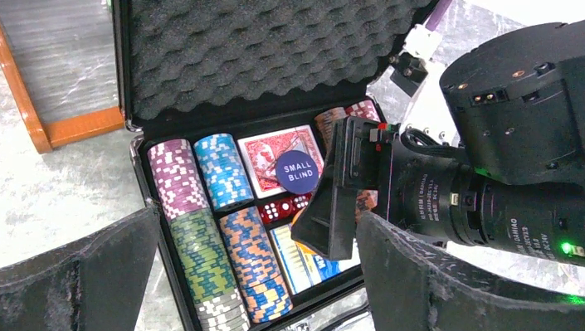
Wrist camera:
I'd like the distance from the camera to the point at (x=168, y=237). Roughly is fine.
About 0.31 meters.
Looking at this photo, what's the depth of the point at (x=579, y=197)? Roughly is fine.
About 0.17 meters.
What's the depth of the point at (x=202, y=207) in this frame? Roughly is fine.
About 0.31 meters.
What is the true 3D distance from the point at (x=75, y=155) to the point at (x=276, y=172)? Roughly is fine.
About 0.19 meters.
